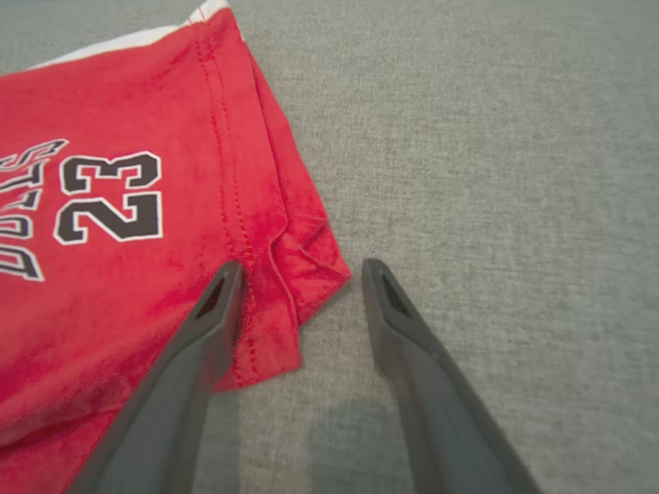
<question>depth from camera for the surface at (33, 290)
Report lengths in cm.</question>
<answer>roughly 8.9 cm</answer>
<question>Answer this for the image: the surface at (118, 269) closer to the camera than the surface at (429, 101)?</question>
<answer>yes</answer>
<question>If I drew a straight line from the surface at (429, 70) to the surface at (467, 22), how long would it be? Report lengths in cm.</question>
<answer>roughly 4.4 cm</answer>
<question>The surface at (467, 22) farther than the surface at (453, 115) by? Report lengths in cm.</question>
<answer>roughly 3.5 cm</answer>
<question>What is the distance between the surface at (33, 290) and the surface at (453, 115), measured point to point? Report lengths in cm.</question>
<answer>roughly 14.7 cm</answer>
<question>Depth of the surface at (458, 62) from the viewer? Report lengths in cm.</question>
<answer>roughly 15.1 cm</answer>
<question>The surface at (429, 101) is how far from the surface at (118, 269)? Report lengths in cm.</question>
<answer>roughly 12.3 cm</answer>
